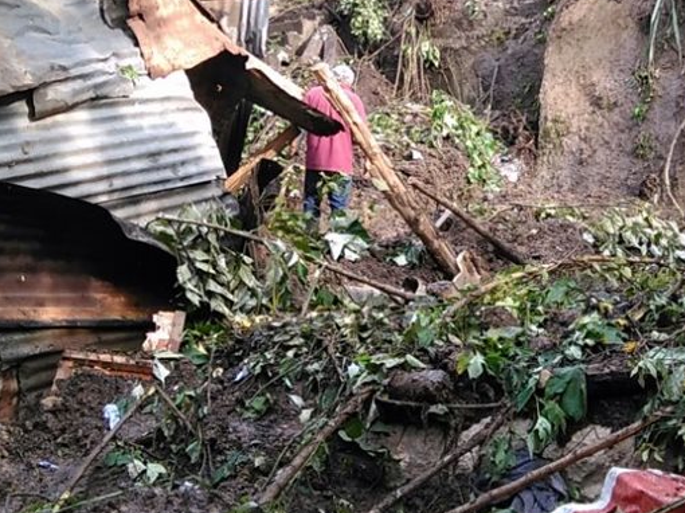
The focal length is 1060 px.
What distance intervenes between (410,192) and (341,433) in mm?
2924

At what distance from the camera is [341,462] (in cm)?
499

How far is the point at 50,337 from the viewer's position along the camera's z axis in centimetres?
657

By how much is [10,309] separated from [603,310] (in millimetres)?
3366

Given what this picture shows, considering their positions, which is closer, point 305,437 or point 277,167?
point 305,437

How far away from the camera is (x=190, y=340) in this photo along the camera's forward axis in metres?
6.71

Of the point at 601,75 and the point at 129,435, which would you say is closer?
the point at 129,435

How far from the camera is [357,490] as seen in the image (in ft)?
16.1

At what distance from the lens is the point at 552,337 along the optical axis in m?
4.88

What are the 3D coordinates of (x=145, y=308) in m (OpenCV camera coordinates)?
(-1.24, 0.31, 7.03)

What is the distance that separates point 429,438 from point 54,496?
5.73 ft

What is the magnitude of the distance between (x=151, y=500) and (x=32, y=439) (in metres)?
1.30

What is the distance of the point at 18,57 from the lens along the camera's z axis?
250 inches

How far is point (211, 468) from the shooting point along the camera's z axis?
5342 millimetres

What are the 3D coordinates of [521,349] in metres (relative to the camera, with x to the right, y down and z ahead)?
(0.81, 0.41, 4.82)

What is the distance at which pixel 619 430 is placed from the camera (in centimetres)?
417

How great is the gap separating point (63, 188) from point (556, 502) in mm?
3734

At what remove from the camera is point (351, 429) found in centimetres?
498

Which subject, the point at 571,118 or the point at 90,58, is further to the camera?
the point at 571,118

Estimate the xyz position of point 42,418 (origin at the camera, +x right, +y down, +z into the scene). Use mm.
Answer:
(-1646, 874, 6225)

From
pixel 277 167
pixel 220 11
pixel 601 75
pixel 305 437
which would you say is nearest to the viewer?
pixel 305 437

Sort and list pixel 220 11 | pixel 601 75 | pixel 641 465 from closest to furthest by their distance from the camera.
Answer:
pixel 641 465
pixel 601 75
pixel 220 11

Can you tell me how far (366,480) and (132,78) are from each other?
3.30 meters
